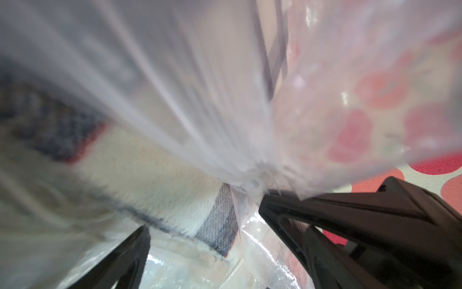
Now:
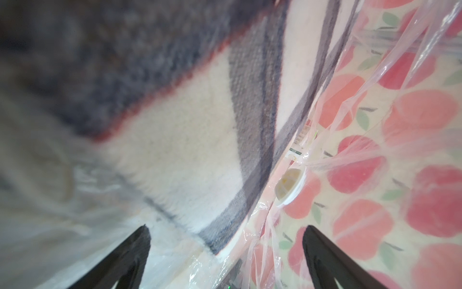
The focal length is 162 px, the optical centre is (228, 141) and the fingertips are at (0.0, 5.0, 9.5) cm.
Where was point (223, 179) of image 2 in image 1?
[195, 178]
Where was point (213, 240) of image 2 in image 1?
[216, 242]
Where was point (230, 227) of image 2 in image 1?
[229, 225]
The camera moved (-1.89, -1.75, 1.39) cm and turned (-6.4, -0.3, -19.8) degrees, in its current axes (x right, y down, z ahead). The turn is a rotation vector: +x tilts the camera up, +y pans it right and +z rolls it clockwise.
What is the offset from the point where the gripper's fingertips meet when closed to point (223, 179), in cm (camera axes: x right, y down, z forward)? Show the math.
Same point in image 1: (195, 178)
Lens distortion: small
Corrected for the turn = (195, 178) rotated by (6.4, 0.3, 19.8) degrees = (189, 147)
Parallax in x = 189 - 223 = -34 px
Pixels from centre = 189 - 228 = -39 px
Depth = (focal length * move right - pixels from centre * move ahead) / parallax = (162 * (-1.89) - (-39) * 1.39) / (-34) = (-306.18 - (-54.21)) / (-34) = -251.97 / (-34) = 7.4 cm
Right of the camera = (x - centre x) * depth / focal length = (223 - 228) * 7.4 / 162 = -0.2 cm
Down from the camera = (y - centre y) * depth / focal length = (179 - 141) * 7.4 / 162 = 1.7 cm
From the fingertips = (right, down, depth) - fingertips = (-0.2, 1.7, 7.4) - (0.0, 5.0, 9.5) = (-0.2, -3.3, -2.1) cm
Would closing now pinch that exact spot? no
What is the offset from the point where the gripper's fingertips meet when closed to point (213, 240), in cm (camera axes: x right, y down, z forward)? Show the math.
Same point in image 1: (216, 242)
Lens distortion: small
Corrected for the turn = (216, 242) rotated by (6.4, 0.3, 19.8) degrees = (189, 210)
Parallax in y = 210 - 240 = -30 px
Pixels from centre = 210 - 141 = 69 px
Depth = (focal length * move down - pixels from centre * move ahead) / parallax = (162 * (-1.75) - 69 * 1.39) / (-30) = (-283.5 - 95.91) / (-30) = -379.41 / (-30) = 12.6 cm
Right of the camera ≈ -1.1 cm
Down from the camera ≈ 7.2 cm
From the fingertips = (right, down, depth) - fingertips = (-1.1, 7.2, 12.6) - (0.0, 5.0, 9.5) = (-1.1, 2.2, 3.1) cm
Would closing now pinch that exact spot? no
